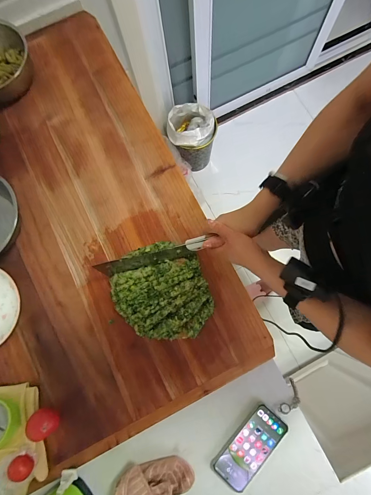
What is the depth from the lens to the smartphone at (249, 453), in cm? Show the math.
Edges: (276, 414), (223, 480)
Actual span across the line of sight ≈ 16.9 cm
Apparent span = √((276 − 223)² + (480 − 414)²) = 85 px
Focal length ≈ 250 px
Distance = focal length × actual span / apparent span = 250 × 16.9 / 85 = 49.7 cm
